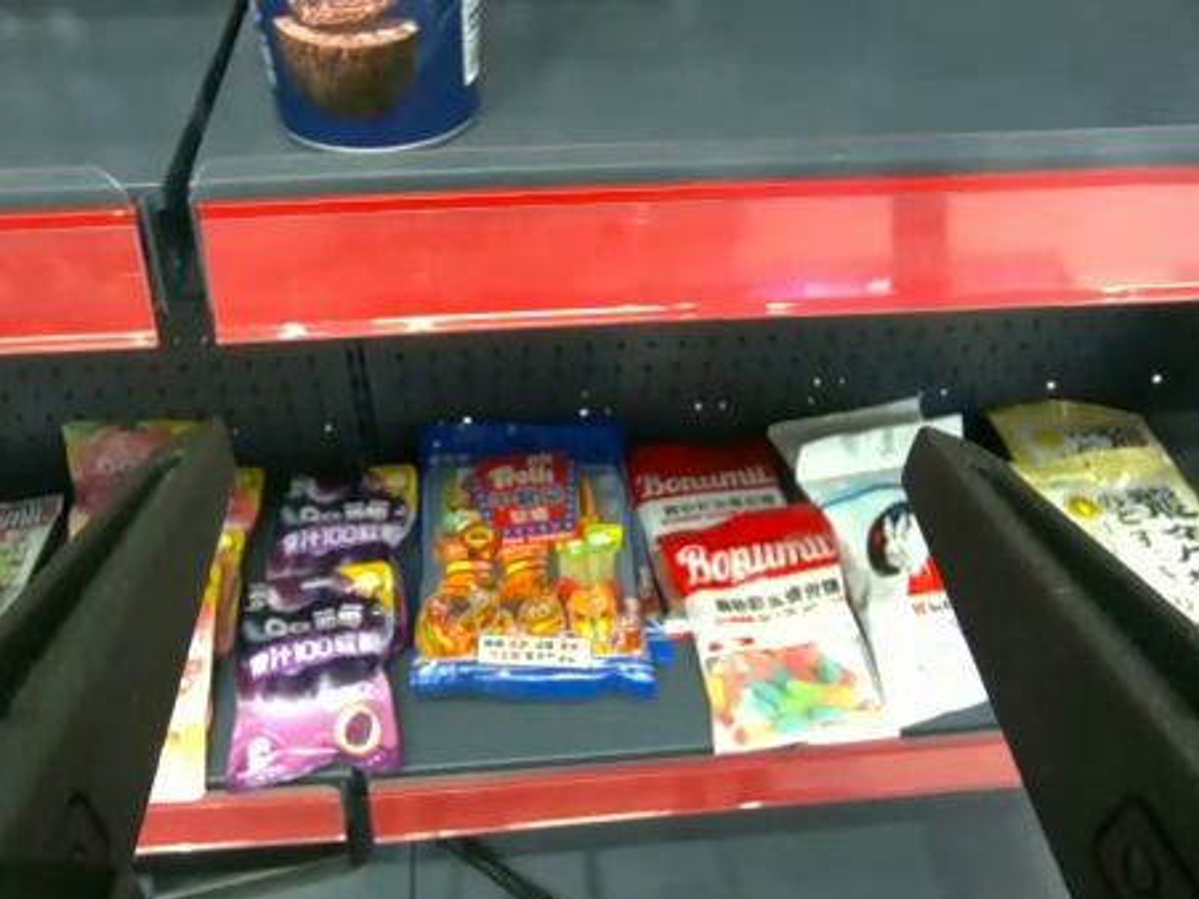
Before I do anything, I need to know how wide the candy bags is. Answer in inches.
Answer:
5.9
